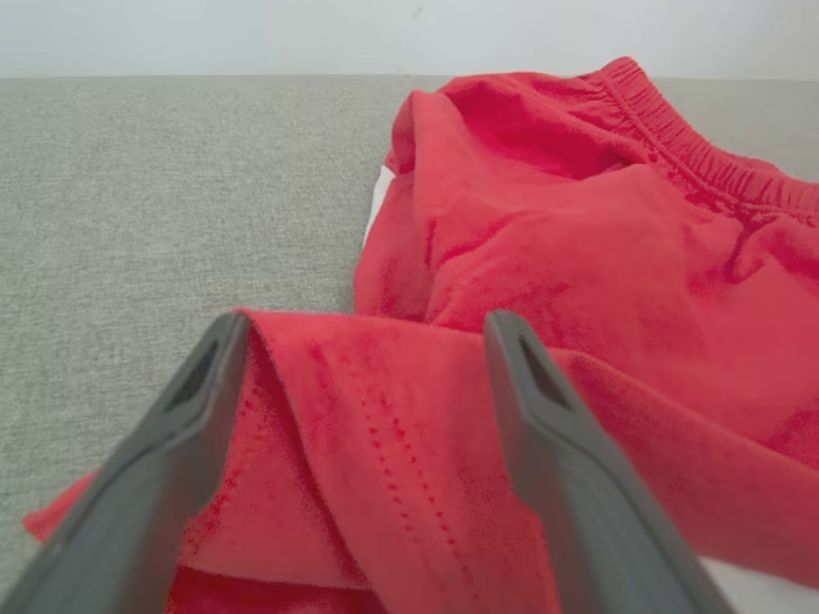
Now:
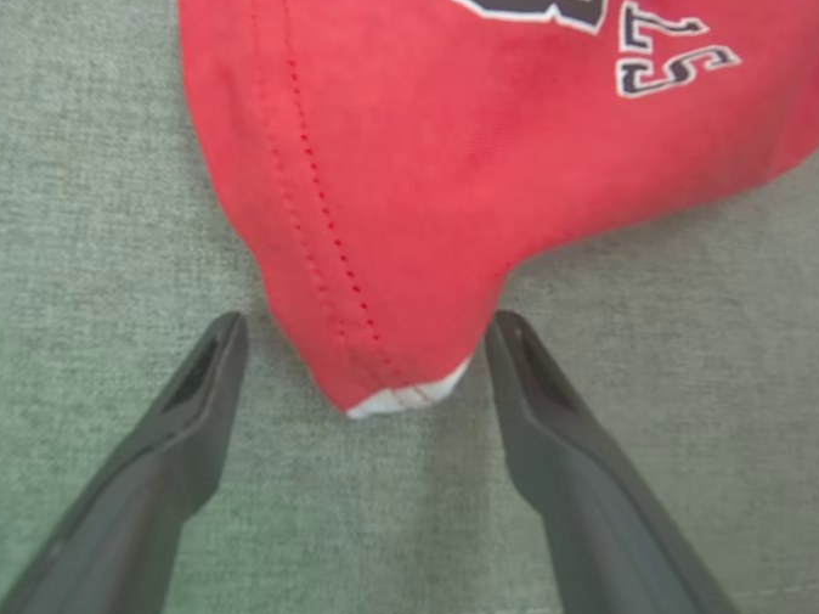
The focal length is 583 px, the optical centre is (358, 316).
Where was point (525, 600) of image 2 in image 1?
out of view
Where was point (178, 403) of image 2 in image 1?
on the gripper
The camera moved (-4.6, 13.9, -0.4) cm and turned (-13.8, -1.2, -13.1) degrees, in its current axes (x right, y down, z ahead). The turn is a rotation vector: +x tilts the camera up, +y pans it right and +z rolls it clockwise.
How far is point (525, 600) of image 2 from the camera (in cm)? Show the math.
Same point in image 1: out of view, so can't triangulate
Depth by eye ≈ 10.9 cm
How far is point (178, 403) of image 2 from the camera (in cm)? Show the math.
Same point in image 1: it moves with the camera, so can't triangulate
Depth by eye ≈ 8.5 cm
